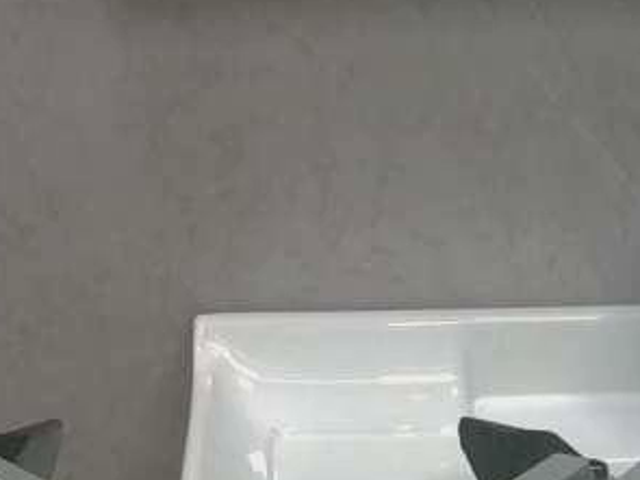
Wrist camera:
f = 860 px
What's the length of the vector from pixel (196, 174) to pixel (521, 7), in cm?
Roughly 27.7 cm.

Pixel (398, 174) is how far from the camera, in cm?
It's roughly 68.8 cm from the lens.

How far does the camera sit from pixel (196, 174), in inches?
Roughly 26.5 in.

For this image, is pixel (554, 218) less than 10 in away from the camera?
no

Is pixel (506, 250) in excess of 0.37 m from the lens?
yes

